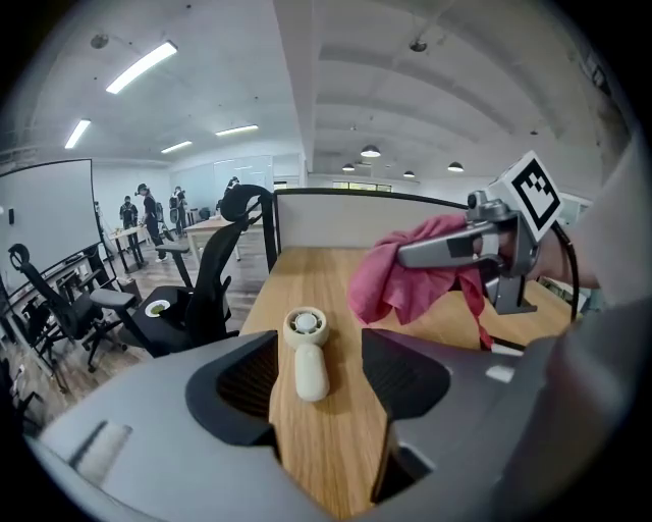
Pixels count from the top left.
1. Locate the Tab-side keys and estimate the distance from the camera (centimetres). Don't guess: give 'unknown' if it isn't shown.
unknown
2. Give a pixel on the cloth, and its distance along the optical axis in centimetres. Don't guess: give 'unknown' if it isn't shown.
column 408, row 280, 15 cm
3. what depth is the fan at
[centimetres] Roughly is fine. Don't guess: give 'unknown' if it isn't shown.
around 19 cm
